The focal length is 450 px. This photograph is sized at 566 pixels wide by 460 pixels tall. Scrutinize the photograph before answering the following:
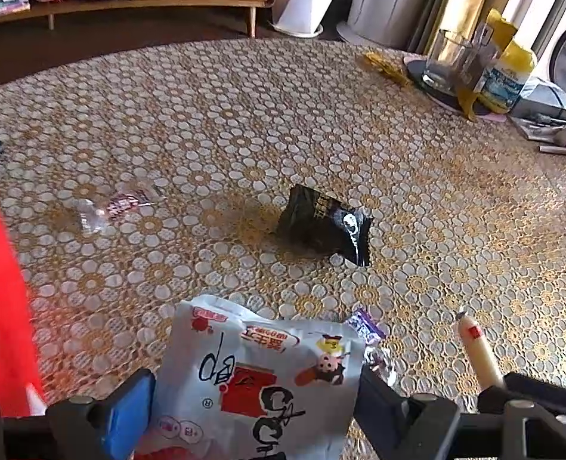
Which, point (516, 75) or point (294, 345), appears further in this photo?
point (516, 75)

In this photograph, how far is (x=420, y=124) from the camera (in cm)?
52.3

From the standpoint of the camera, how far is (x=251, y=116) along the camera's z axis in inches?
17.85

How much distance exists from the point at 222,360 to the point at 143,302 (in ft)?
0.54

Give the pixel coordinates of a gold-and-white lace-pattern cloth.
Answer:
(257, 123)

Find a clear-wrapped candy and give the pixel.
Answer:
[117,208]

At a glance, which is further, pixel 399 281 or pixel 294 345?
pixel 399 281

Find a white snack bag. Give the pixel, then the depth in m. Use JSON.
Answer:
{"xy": [257, 397], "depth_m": 0.135}

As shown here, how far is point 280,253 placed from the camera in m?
0.34

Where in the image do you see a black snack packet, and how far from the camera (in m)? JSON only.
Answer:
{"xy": [327, 224], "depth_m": 0.332}

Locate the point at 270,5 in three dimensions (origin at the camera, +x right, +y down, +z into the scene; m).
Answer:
(-0.036, -0.868, 1.569)

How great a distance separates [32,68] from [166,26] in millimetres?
549

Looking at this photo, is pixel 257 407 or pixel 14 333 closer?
pixel 257 407

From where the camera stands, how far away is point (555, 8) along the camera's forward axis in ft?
4.75

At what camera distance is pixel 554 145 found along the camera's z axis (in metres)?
0.60

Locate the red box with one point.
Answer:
(3, 289)

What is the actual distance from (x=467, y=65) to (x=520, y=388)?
19.75 inches

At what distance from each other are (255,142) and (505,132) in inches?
15.13

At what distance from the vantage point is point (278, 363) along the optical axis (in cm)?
13.9

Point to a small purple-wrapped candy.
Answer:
(368, 328)

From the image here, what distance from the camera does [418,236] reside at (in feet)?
1.28

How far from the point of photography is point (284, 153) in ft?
1.39

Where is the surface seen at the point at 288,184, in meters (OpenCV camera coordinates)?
(0.005, -0.041, 0.396)
